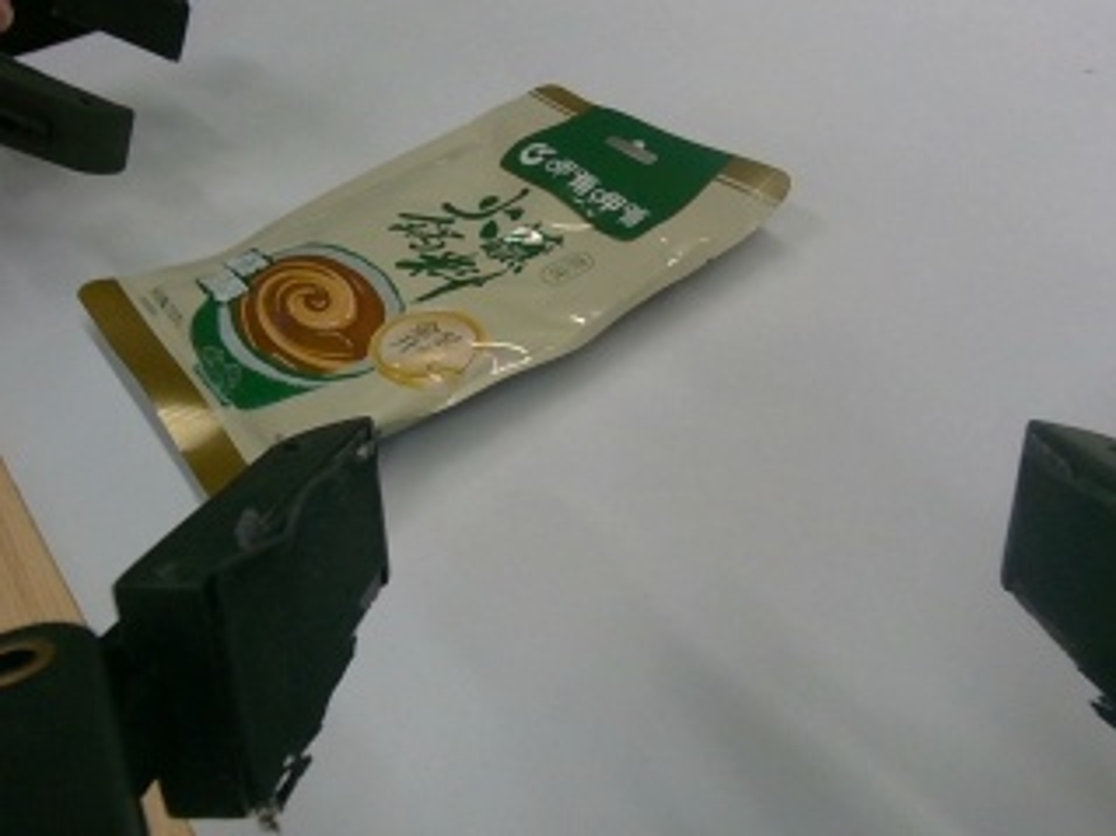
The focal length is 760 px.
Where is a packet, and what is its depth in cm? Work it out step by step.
Pixel: (456, 267)
Edge pixels: (151, 396), (716, 151)
Size in the image = √((716 - 151)² + (396 - 151)²) = 616 px
Physical size ≈ 18.4 cm
Distance = focal length × physical size / size in the image = 760 × 18.4 / 616 = 22.7 cm
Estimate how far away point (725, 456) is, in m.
0.20
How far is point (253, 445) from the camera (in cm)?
18.8
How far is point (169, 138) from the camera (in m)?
0.30
